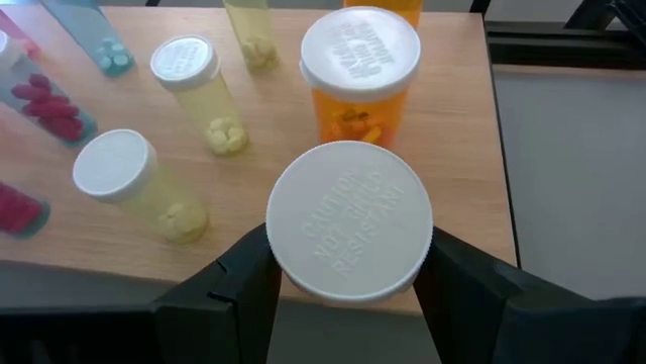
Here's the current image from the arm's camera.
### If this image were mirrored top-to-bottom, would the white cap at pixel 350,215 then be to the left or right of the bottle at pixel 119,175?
Right.

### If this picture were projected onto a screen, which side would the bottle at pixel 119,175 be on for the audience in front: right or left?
Left.

